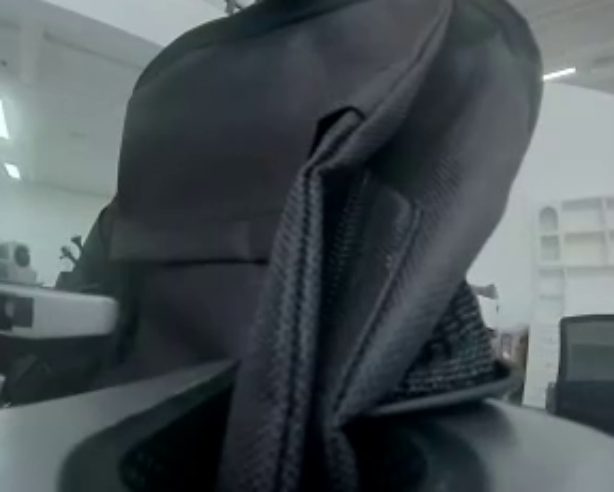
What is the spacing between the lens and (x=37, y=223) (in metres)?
4.394

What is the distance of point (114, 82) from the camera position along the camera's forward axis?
6.775 ft

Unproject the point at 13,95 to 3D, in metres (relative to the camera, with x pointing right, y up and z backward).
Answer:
(-2.483, 1.183, -1.909)

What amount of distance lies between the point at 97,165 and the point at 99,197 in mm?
1608

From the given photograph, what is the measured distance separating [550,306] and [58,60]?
15.217 feet

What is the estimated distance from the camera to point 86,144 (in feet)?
10.162

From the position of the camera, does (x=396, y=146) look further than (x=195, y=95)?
No

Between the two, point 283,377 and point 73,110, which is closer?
point 283,377

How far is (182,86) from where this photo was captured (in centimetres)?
13.5

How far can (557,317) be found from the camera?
8.626ft

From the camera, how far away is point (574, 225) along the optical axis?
8.392 ft

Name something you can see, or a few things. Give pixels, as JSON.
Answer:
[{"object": "padded band", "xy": [298, 366]}]

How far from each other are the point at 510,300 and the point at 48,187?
6690 mm

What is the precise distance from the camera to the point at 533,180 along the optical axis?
284.5cm

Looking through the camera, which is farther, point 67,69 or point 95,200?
point 95,200

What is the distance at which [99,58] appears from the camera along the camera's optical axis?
69.86 inches

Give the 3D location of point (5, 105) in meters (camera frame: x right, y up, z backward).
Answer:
(-2.442, 1.040, -1.816)

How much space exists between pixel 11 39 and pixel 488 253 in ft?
14.834
